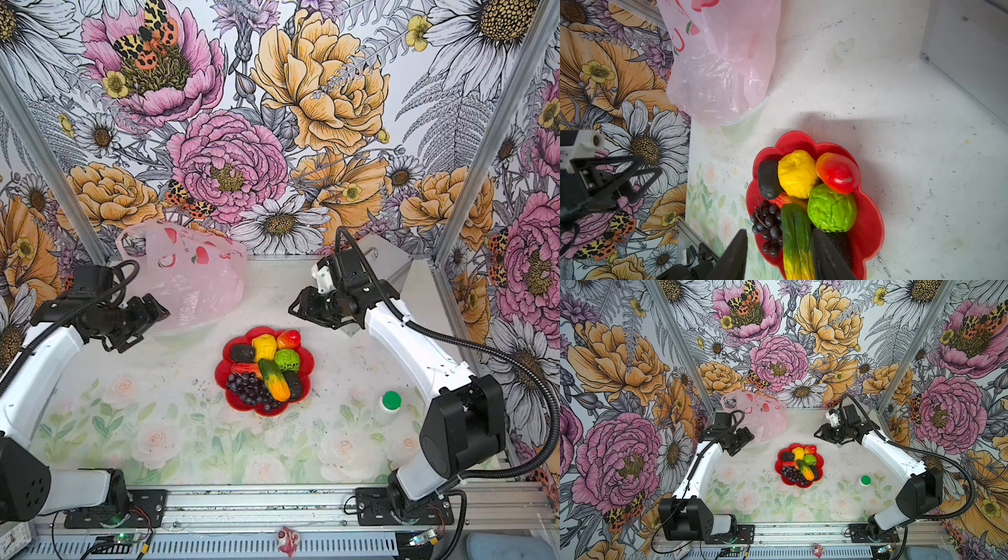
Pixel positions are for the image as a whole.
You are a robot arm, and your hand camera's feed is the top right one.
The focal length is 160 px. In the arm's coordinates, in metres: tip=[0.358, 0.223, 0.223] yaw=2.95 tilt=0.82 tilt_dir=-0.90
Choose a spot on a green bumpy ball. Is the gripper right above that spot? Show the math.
Green bumpy ball: at (831, 208)
Spot straight below the gripper: (845, 193)
Error right in the picture ~ -0.021 m
Error up in the picture ~ -0.024 m
Picture right, in the arm's axes = (cos(yaw), sin(yaw)) = (cos(2.95), sin(2.95)) = (-0.982, 0.190)
Picture up, in the arm's axes = (-sin(yaw), cos(yaw)) = (-0.190, -0.982)
Move = error right * picture right + error up * picture up = -0.021 * (-0.982, 0.190) + (-0.024) * (-0.190, -0.982) = (0.025, 0.020) m
Goal = tip + move = (0.358, 0.223) + (0.025, 0.020) = (0.383, 0.243) m
Distance to move = sqrt(0.025**2 + 0.020**2) = 0.032 m
Lined up (within 0.02 m)? 0.032 >= 0.02, so no
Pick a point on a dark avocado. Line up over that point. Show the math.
Dark avocado: at (768, 179)
Spot straight below the gripper: (845, 193)
Error right in the picture ~ -0.126 m
Error up in the picture ~ 0.005 m
Picture right, in the arm's axes = (cos(yaw), sin(yaw)) = (cos(2.95), sin(2.95)) = (-0.982, 0.190)
Picture up, in the arm's axes = (-sin(yaw), cos(yaw)) = (-0.190, -0.982)
Move = error right * picture right + error up * picture up = -0.126 * (-0.982, 0.190) + 0.005 * (-0.190, -0.982) = (0.123, -0.029) m
Goal = tip + move = (0.358, 0.223) + (0.123, -0.029) = (0.481, 0.194) m
Distance to move = sqrt(0.123**2 + (-0.029)**2) = 0.126 m
Lined up already (within 0.02 m)? 0.126 >= 0.02, so no
